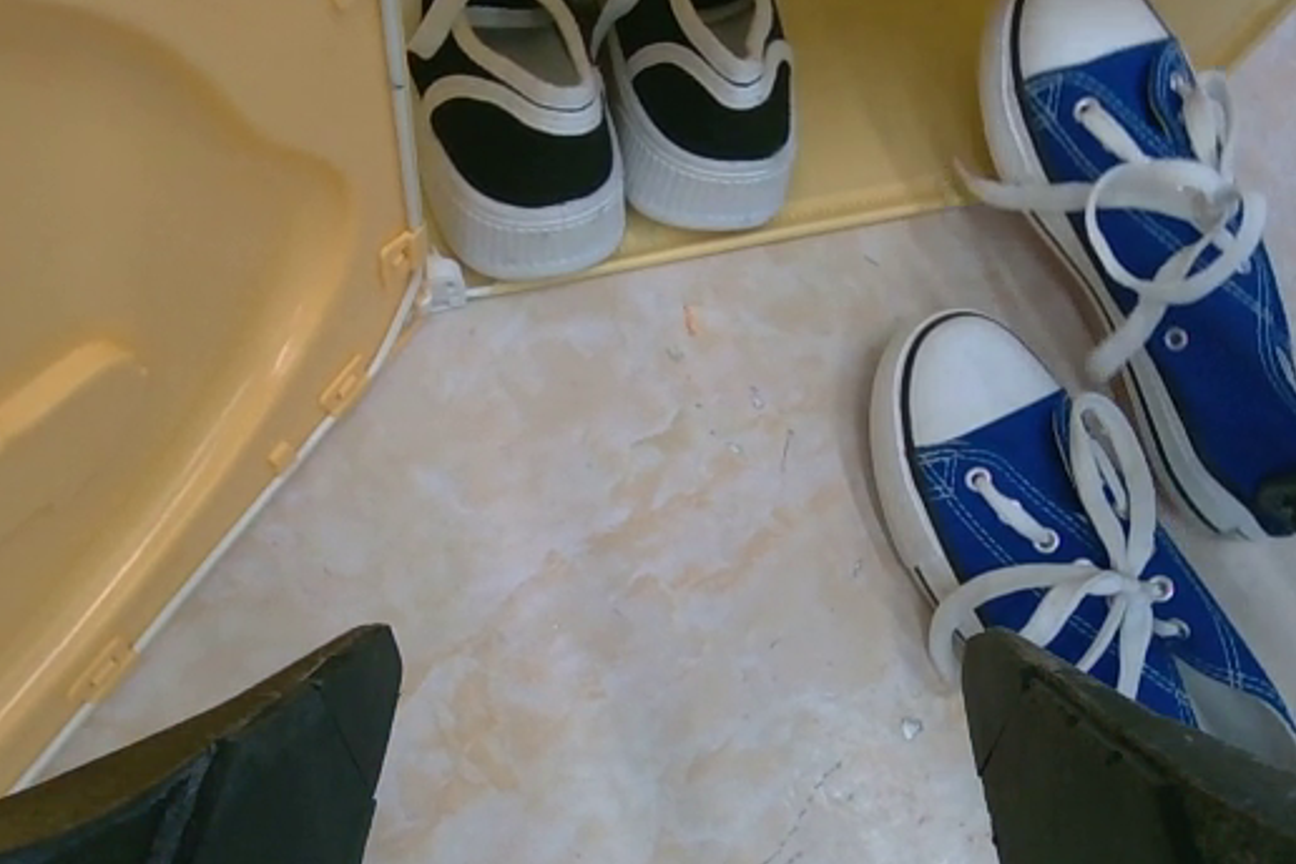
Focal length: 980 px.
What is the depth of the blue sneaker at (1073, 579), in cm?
35.7
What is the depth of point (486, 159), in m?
0.352
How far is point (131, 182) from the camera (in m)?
0.216
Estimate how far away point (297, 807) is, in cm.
11.2
